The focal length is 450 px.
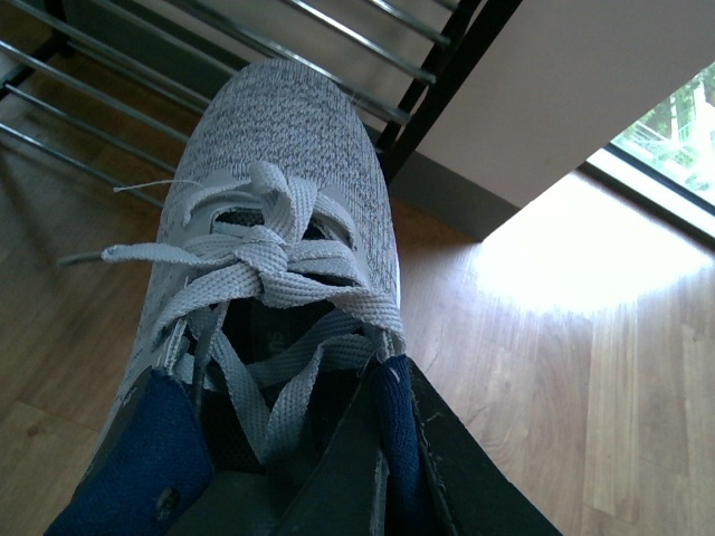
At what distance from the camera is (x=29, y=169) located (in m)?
0.54

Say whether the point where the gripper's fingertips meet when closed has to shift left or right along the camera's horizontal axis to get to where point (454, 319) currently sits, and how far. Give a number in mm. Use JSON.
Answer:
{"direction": "right", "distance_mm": 136}

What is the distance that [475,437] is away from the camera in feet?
1.98

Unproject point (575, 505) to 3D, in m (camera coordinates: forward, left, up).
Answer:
(0.616, -0.305, -0.325)

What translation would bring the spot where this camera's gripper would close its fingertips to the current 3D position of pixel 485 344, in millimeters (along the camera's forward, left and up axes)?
(569, -184, -85)

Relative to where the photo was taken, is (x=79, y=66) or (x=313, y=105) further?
(x=79, y=66)

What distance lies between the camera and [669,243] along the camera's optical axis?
96.9 cm

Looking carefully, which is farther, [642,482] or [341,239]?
[642,482]

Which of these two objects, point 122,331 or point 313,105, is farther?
point 122,331

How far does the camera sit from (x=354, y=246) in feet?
0.36

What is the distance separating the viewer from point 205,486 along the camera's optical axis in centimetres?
8.0

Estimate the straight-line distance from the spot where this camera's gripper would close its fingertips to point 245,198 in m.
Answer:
0.06

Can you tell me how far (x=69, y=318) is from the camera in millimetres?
491

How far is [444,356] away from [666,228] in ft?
2.32

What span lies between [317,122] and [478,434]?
21.70 inches

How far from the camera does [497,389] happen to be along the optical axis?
64.6cm

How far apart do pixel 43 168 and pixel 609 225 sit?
0.98 meters

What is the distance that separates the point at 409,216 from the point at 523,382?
1.016 ft

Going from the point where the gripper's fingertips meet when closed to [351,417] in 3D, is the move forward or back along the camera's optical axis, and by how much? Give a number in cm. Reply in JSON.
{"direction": "back", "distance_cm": 2.6}

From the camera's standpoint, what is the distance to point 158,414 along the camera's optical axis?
0.245ft

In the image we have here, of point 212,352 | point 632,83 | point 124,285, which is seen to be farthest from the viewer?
point 124,285

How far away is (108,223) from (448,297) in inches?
18.74

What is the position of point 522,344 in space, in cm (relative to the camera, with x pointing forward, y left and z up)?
(69.7, -25.8, -11.2)

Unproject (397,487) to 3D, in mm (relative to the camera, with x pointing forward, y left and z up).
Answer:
(66, -6, -32)

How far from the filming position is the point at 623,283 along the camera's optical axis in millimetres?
855

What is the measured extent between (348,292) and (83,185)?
590 millimetres

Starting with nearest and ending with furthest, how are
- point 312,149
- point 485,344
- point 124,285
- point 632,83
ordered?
point 312,149
point 632,83
point 124,285
point 485,344
